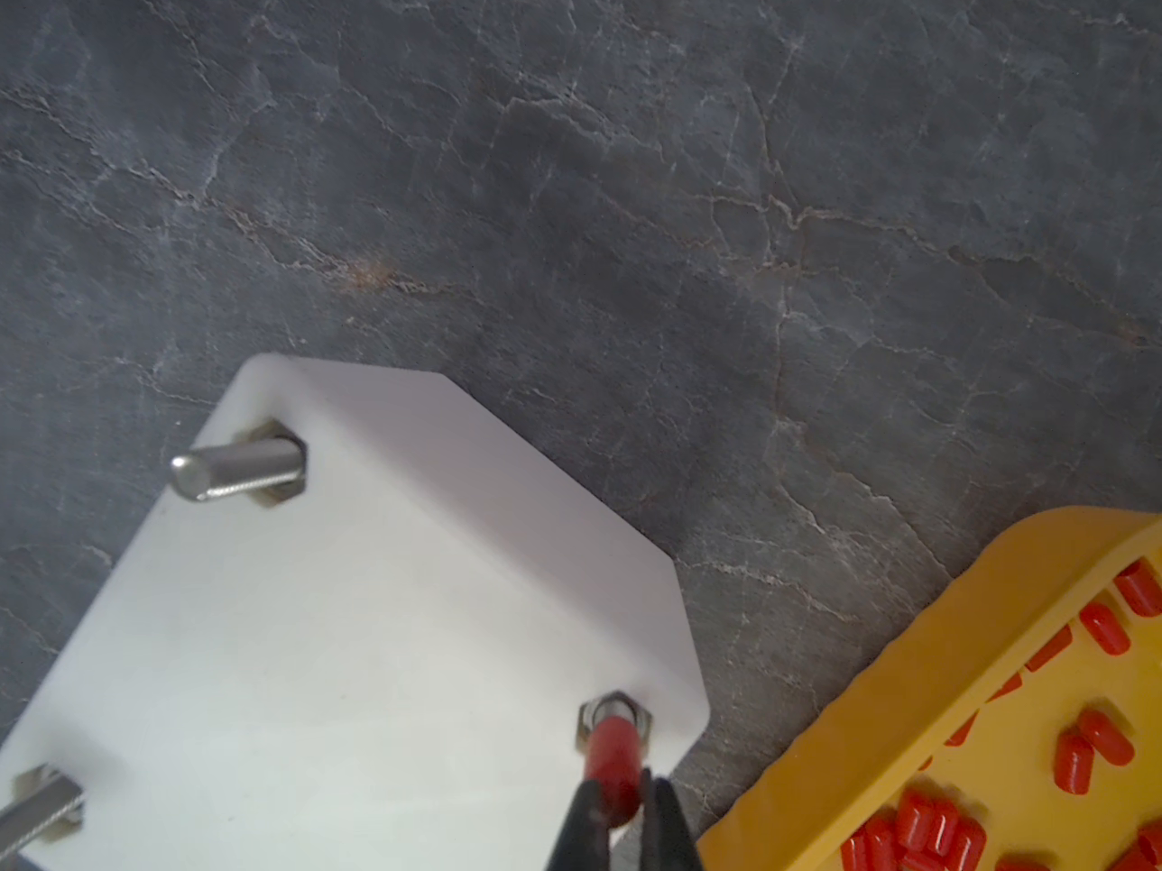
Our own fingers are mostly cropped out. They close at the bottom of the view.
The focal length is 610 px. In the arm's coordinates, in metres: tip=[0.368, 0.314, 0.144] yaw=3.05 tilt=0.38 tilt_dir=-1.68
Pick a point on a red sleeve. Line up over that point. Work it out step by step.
Red sleeve: pixel (608, 756)
Going straight down, the gripper lands at: (621, 750)
Offset right in the image ≈ -0.002 m
Offset up in the image ≈ 0.007 m
Image right, in the arm's axes = (cos(yaw), sin(yaw)) = (cos(3.05), sin(3.05)) = (-0.996, 0.091)
Image up, in the arm's axes = (-sin(yaw), cos(yaw)) = (-0.091, -0.996)
Move = offset right × image right + offset up × image up = -0.002 × (-0.996, 0.091) + 0.007 × (-0.091, -0.996) = (0.001, -0.007) m
Goal = tip + move = (0.368, 0.314) + (0.001, -0.007) = (0.369, 0.307) m
Distance to move = √(0.001² + (-0.007)²) = 0.007 m
Lined up before moving (within 0.02 m)? 0.007 < 0.02, so yes
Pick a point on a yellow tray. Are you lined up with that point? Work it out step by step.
Yellow tray: pixel (918, 678)
Going straight down, the gripper lands at: (621, 750)
Offset right in the image ≈ 0.093 m
Offset up in the image ≈ -0.016 m (measured parallel to the ground, though from here the point appears above the landing spot)
Image right, in the arm's axes = (cos(yaw), sin(yaw)) = (cos(3.05), sin(3.05)) = (-0.996, 0.091)
Image up, in the arm's axes = (-sin(yaw), cos(yaw)) = (-0.091, -0.996)
Move = offset right × image right + offset up × image up = 0.093 × (-0.996, 0.091) + (-0.016) × (-0.091, -0.996) = (-0.091, 0.024) m
Goal = tip + move = (0.368, 0.314) + (-0.091, 0.024) = (0.277, 0.338) m
Distance to move = √((-0.091)² + 0.024²) = 0.094 m
Lined up (within 0.02 m)? 0.094 ≥ 0.02, so no
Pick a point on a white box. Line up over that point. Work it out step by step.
White box: pixel (328, 700)
Going straight down, the gripper lands at: (621, 750)
Offset right in the image ≈ -0.056 m
Offset up in the image ≈ 0.009 m
Image right, in the arm's axes = (cos(yaw), sin(yaw)) = (cos(3.05), sin(3.05)) = (-0.996, 0.091)
Image up, in the arm's axes = (-sin(yaw), cos(yaw)) = (-0.091, -0.996)
Move = offset right × image right + offset up × image up = -0.056 × (-0.996, 0.091) + 0.009 × (-0.091, -0.996) = (0.055, -0.014) m
Goal = tip + move = (0.368, 0.314) + (0.055, -0.014) = (0.423, 0.300) m
Distance to move = √(0.055² + (-0.014)²) = 0.057 m
Lined up before moving (within 0.02 m)? 0.057 ≥ 0.02, so no
